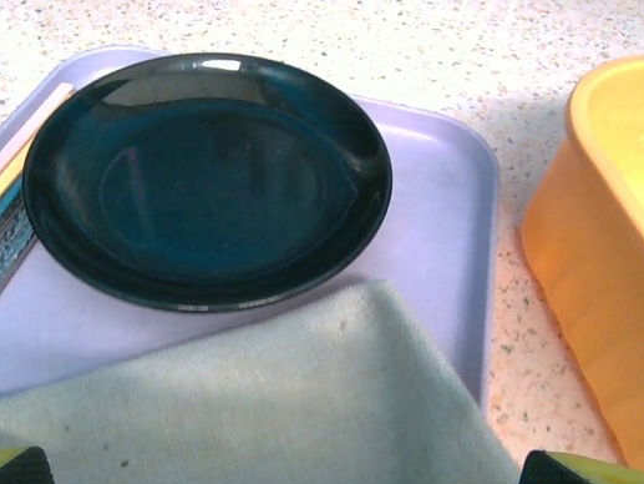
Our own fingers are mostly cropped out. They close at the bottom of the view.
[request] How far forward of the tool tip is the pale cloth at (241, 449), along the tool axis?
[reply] Roughly 3.8 cm.
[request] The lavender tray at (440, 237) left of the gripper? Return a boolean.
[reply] False
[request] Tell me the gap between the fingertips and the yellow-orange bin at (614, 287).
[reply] I'd put it at 12.5 cm.
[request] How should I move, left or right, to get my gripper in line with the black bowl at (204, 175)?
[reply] Left for the black bowl at (204, 175).
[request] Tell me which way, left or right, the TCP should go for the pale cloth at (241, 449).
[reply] Left, as far as I can tell.
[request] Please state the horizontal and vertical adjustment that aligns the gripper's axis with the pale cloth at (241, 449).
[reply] The gripper should go 1.3 cm left and 3.0 cm down.
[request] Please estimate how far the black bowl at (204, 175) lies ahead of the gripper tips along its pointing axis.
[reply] Something like 14.1 cm.
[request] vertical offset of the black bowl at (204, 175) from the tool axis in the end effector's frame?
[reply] It's 2.6 cm up in the gripper's frame.
